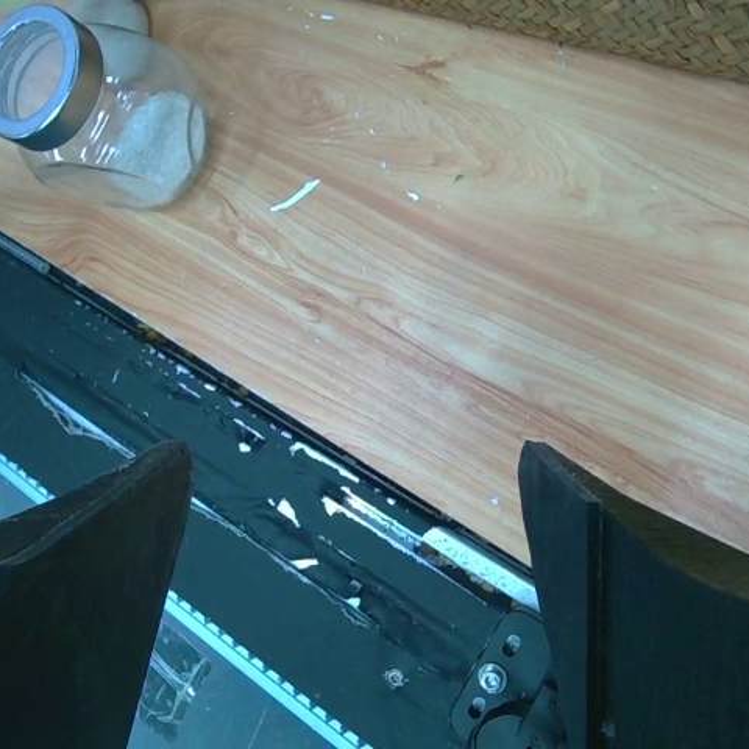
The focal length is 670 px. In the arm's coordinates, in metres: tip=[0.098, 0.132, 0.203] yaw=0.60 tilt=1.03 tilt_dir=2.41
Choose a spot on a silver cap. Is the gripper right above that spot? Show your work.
Silver cap: at (33, 97)
Going straight down, the gripper lands at: (512, 454)
Offset right in the picture ≈ -0.214 m
Offset up in the picture ≈ 0.173 m
Picture right, in the arm's axes = (cos(yaw), sin(yaw)) = (cos(0.60), sin(0.60)) = (0.825, 0.565)
Picture up, in the arm's axes = (-sin(yaw), cos(yaw)) = (-0.565, 0.825)
Move = offset right × picture right + offset up × picture up = -0.214 × (0.825, 0.565) + 0.173 × (-0.565, 0.825) = (-0.274, 0.022) m
Goal = tip + move = (0.098, 0.132) + (-0.274, 0.022) = (-0.176, 0.154) m
Distance to move = √((-0.274)² + 0.022²) = 0.275 m
Lined up (within 0.02 m)? 0.275 ≥ 0.02, so no
